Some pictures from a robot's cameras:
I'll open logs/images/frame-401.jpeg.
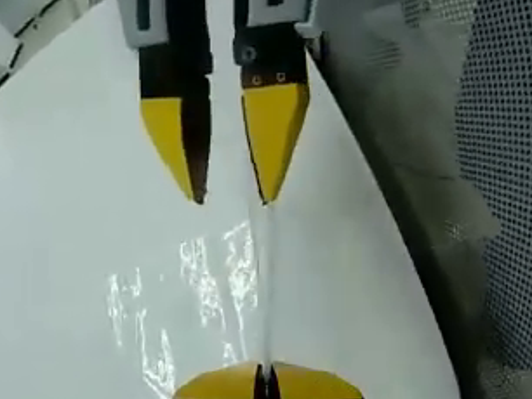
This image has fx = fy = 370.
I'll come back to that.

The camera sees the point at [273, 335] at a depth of 0.230 meters.
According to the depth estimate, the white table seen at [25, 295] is 0.353 meters from the camera.
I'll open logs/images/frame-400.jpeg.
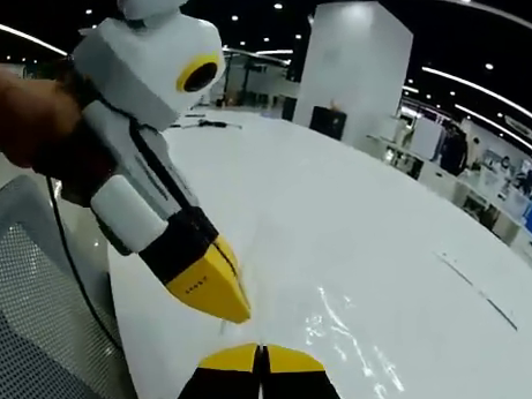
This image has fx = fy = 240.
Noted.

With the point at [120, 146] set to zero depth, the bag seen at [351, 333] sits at 0.158 meters.
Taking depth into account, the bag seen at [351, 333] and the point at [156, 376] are 0.217 meters apart.
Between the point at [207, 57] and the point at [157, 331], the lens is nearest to the point at [207, 57].
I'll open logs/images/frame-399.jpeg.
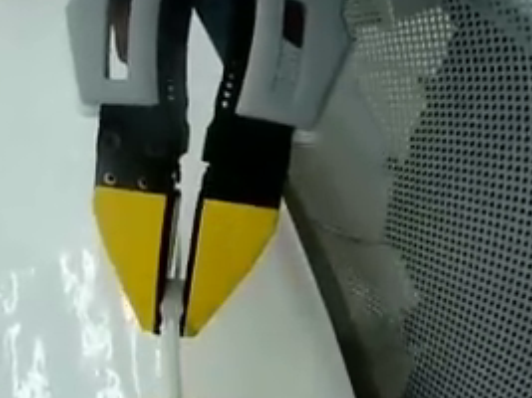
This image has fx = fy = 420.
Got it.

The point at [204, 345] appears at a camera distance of 0.224 meters.
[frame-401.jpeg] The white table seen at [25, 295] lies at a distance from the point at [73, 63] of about 0.416 meters.
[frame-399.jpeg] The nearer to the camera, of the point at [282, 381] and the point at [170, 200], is the point at [170, 200].
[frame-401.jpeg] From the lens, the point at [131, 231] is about 0.320 meters away.
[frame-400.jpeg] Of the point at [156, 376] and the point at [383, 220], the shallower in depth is the point at [156, 376].
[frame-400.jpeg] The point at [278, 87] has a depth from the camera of 4.622 meters.
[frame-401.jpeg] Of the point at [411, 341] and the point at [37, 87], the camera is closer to the point at [411, 341].
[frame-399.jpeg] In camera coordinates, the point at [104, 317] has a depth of 0.237 meters.
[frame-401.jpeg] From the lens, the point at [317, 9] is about 0.121 meters away.
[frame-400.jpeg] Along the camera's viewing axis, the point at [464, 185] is 1.546 meters out.
